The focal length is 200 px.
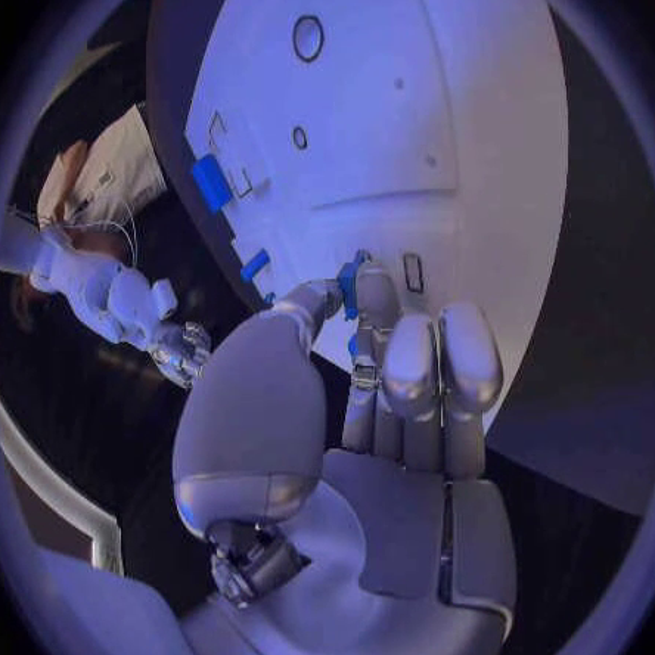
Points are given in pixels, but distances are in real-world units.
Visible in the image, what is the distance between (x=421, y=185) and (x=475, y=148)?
0.030 meters

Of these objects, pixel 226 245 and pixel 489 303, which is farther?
pixel 226 245

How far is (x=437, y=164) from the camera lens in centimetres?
6.8

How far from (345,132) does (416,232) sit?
0.058 m

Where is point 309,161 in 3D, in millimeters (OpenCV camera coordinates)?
(-13, -88, 115)

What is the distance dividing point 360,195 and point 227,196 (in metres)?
0.204

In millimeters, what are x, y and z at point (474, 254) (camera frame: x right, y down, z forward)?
(75, -31, 83)

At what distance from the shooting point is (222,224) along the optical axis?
0.337m

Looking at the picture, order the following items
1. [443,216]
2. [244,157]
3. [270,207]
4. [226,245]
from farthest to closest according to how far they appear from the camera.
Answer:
[226,245] > [270,207] > [244,157] > [443,216]

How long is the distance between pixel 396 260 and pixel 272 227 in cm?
15.0

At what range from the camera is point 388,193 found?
0.099 metres

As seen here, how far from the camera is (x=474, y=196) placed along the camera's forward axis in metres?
0.068

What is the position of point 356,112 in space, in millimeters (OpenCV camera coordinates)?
(13, -84, 76)

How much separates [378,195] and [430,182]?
0.113ft

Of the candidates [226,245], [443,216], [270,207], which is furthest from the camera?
[226,245]

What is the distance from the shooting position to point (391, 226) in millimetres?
109

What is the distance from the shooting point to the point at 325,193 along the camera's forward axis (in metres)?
0.125

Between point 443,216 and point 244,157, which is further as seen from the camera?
point 244,157

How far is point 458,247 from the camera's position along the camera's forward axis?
87 millimetres

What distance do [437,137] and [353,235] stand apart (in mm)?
79

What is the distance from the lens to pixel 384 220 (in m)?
0.110

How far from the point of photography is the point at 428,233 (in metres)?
0.094

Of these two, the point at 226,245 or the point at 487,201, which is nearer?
the point at 487,201
